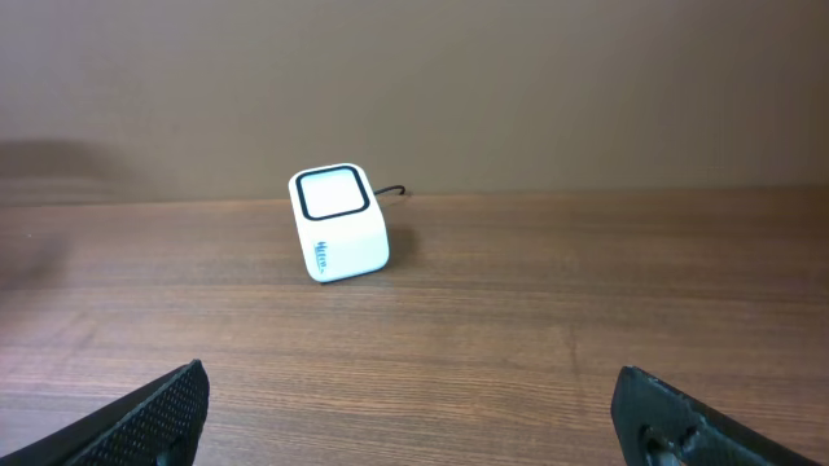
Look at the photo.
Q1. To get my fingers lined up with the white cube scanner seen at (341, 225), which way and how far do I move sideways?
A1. Left: 0.073 m.

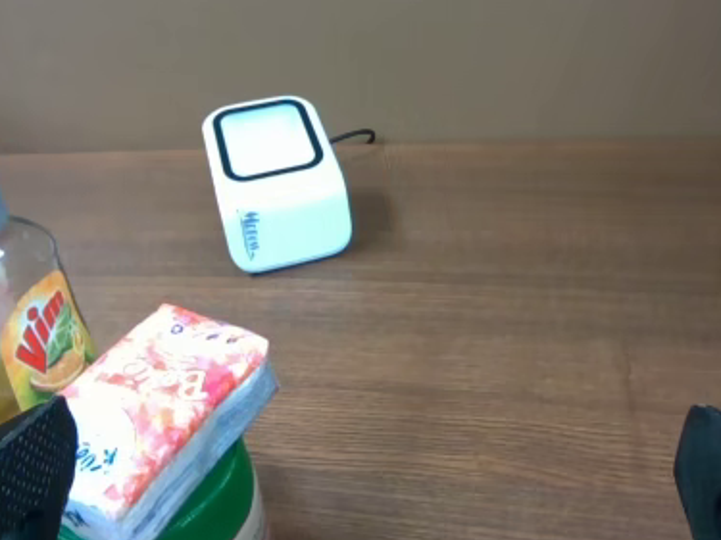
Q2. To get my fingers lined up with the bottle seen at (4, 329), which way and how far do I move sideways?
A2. Left: 0.146 m.

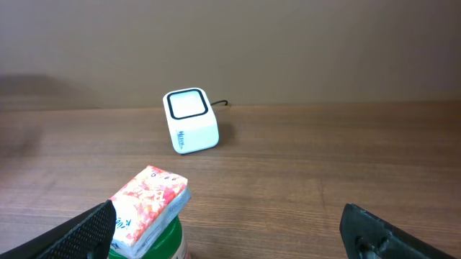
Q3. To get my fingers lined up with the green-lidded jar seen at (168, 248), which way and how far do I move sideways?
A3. Left: 0.049 m.

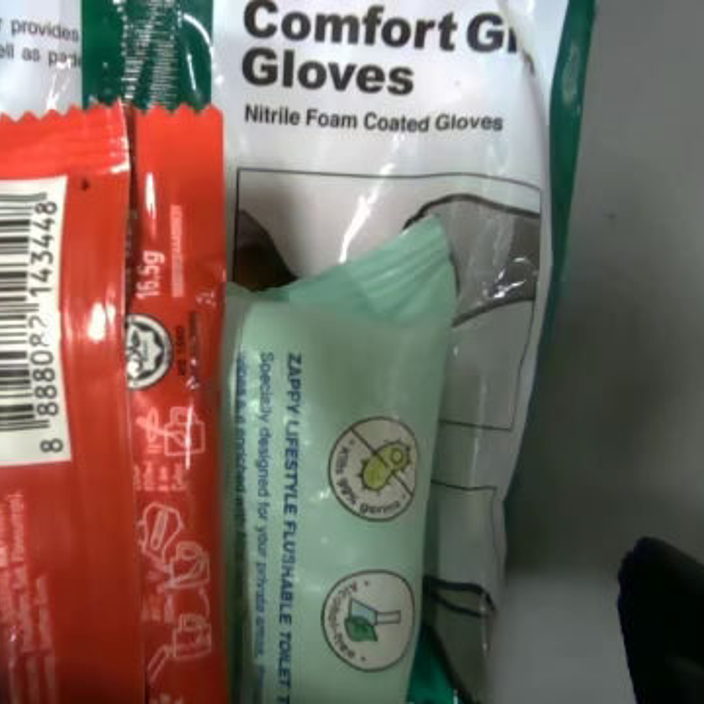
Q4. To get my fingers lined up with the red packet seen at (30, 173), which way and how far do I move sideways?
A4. Left: 0.029 m.

